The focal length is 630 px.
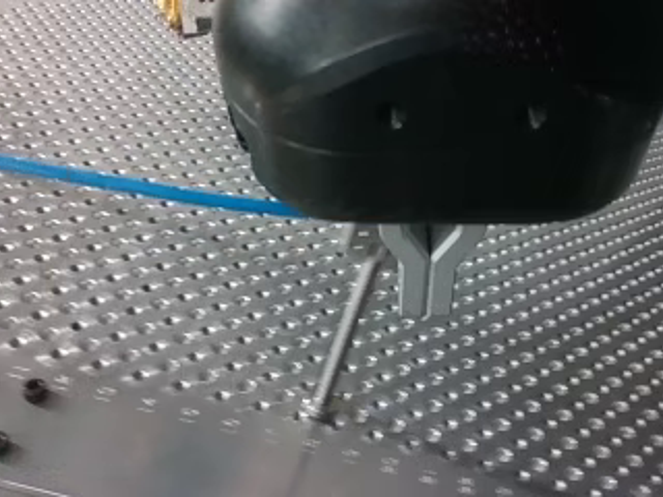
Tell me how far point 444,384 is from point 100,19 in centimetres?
49.7

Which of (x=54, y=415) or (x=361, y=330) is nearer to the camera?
(x=54, y=415)

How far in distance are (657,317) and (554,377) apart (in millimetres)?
137

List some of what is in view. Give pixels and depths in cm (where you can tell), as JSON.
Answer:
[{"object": "thin post", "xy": [342, 332], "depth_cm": 29.1}, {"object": "blue cable", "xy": [88, 179]}]

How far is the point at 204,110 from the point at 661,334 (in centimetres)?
40.3

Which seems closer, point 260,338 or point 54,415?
point 54,415

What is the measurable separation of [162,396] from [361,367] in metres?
0.107

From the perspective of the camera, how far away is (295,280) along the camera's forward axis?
0.398 m

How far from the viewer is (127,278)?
36.6 centimetres

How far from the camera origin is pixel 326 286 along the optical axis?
1.313 ft

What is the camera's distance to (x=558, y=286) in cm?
46.1

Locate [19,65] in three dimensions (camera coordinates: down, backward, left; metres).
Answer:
(-0.146, -0.527, 0.247)

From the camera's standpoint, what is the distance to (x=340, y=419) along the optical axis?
322 mm

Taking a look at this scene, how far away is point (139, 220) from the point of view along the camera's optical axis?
1.342 feet

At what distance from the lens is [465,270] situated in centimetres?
45.2

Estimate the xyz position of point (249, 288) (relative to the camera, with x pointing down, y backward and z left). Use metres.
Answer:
(0.024, -0.382, 0.049)

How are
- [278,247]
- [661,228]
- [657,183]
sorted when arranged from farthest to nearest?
[657,183]
[661,228]
[278,247]

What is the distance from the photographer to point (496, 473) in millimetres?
316
